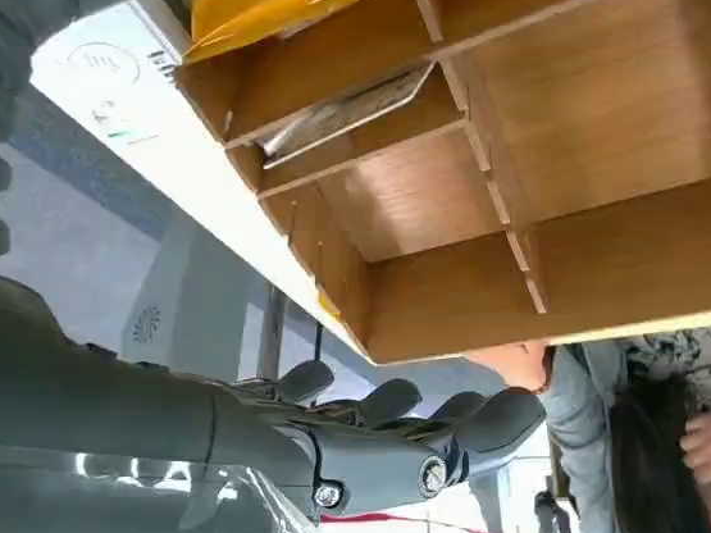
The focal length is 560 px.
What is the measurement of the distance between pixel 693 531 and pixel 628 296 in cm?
55.6

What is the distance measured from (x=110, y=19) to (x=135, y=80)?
0.104 feet

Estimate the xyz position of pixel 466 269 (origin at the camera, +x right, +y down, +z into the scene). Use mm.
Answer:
(57, 2, 281)

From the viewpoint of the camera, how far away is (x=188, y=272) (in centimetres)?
120.8

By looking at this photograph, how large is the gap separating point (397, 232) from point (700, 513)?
593 millimetres

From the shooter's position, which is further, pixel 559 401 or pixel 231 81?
pixel 559 401

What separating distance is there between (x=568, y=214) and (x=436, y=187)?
65mm

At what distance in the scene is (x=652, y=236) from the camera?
239 mm

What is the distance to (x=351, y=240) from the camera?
302mm

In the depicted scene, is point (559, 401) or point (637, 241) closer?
point (637, 241)

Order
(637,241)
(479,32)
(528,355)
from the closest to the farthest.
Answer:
(479,32) < (637,241) < (528,355)

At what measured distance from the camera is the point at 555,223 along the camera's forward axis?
0.266 meters

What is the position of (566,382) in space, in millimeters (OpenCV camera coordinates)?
(266, 146, 684)

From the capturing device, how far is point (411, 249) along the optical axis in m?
0.299

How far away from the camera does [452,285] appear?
0.921 ft

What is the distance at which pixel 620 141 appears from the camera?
0.770ft

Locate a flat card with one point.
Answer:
[346, 113]

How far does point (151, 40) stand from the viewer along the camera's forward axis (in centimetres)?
24.1
